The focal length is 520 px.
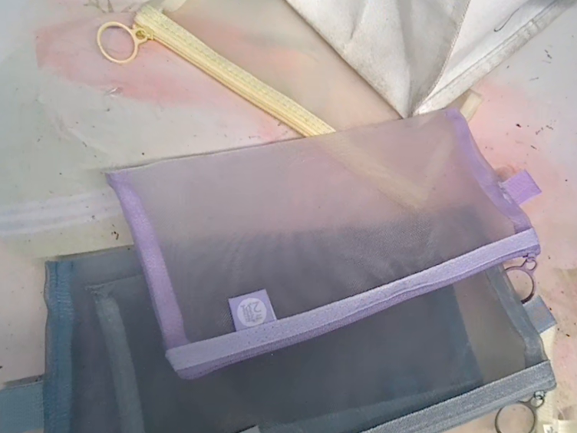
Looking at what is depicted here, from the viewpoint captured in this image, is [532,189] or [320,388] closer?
[320,388]

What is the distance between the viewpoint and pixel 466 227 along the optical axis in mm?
325

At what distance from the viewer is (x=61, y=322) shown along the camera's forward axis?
0.284m

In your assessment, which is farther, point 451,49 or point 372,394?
point 451,49

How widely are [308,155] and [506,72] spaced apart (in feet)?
0.602

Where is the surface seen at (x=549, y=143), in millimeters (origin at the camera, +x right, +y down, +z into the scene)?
(200, -52, 375)

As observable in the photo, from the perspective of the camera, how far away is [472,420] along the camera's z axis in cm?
26.8

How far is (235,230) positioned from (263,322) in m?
0.064

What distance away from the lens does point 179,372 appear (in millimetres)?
258

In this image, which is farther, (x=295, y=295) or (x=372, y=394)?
(x=295, y=295)

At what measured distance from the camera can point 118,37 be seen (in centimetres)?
38.6

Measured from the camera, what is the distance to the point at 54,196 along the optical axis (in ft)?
1.069

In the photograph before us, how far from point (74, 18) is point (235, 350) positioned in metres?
0.248

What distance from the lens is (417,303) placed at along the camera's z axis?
306mm

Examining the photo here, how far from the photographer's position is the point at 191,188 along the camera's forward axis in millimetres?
332

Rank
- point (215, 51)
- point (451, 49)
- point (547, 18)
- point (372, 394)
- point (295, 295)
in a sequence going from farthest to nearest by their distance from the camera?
point (547, 18) > point (215, 51) > point (451, 49) > point (295, 295) > point (372, 394)

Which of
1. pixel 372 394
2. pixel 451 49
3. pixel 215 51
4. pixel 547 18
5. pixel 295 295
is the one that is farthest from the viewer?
pixel 547 18

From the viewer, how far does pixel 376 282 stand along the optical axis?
309 mm

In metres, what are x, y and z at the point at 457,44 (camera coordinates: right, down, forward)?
(0.108, -0.100, 0.325)

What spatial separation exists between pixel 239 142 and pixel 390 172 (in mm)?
100

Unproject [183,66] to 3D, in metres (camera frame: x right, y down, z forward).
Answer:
(-0.066, -0.091, 0.379)

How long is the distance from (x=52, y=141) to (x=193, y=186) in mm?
84

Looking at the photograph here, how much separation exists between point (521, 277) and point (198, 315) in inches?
7.97
